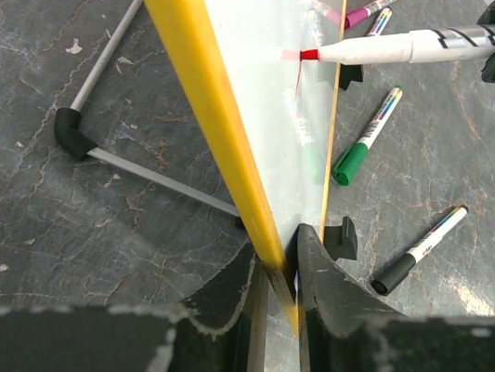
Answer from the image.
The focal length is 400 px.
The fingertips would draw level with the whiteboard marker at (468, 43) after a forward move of 1.1 inches.
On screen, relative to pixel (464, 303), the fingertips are higher.
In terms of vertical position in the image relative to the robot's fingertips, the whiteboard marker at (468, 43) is further up.
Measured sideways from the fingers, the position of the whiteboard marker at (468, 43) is 2.2 inches right.
